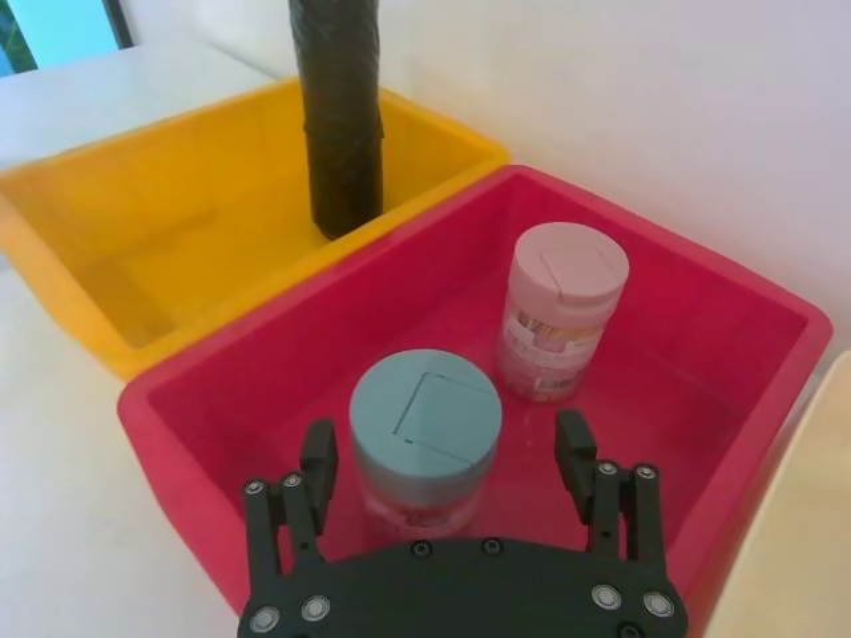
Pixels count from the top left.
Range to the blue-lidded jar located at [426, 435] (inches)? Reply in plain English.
The blue-lidded jar located at [426, 435] appears at a camera distance of 6.3 in.
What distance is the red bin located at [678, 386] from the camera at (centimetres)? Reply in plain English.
The red bin located at [678, 386] sits 27.2 cm from the camera.
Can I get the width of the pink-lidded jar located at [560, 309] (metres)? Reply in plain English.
To fit around the pink-lidded jar located at [560, 309], the fingers should spread 0.045 m.
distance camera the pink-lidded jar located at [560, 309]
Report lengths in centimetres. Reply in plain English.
Looking through the camera, the pink-lidded jar located at [560, 309] is about 21.3 cm away.
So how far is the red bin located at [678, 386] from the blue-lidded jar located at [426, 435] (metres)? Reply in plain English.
The distance from the red bin located at [678, 386] to the blue-lidded jar located at [426, 435] is 0.174 m.
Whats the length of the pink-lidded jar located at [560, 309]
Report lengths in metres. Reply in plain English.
The length of the pink-lidded jar located at [560, 309] is about 0.085 m.
